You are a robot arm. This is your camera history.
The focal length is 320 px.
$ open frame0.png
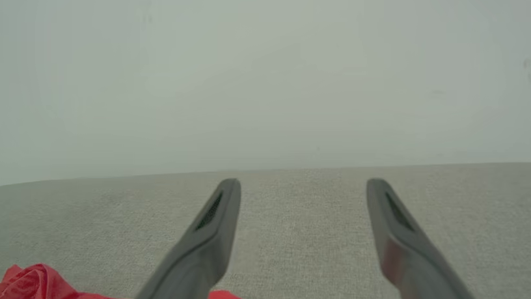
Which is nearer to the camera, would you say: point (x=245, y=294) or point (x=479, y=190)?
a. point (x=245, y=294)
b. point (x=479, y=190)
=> a
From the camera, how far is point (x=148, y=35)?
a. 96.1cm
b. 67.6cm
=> b
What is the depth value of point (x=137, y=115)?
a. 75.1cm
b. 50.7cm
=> a
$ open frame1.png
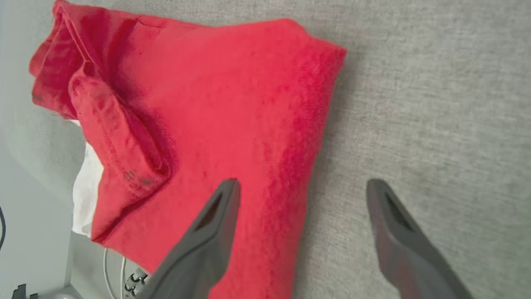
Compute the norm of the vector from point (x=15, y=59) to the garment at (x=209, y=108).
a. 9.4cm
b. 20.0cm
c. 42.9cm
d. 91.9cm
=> c
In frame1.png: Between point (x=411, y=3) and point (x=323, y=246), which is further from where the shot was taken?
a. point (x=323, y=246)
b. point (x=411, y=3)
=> a
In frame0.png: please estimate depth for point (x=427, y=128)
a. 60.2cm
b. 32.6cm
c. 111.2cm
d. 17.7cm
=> a
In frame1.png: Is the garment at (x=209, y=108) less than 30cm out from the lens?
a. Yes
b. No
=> a
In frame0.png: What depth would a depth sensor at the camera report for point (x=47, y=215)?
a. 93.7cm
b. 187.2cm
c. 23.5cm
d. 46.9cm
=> d
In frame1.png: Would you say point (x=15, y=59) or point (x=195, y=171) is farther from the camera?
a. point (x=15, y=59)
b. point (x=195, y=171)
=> a
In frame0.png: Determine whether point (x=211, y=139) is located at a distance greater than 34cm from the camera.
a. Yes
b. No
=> a
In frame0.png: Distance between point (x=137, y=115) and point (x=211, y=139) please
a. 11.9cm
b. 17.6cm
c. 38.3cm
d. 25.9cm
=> b
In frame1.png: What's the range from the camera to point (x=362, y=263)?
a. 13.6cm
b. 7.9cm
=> a
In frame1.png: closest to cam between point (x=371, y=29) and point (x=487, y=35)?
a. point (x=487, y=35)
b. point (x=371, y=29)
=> a
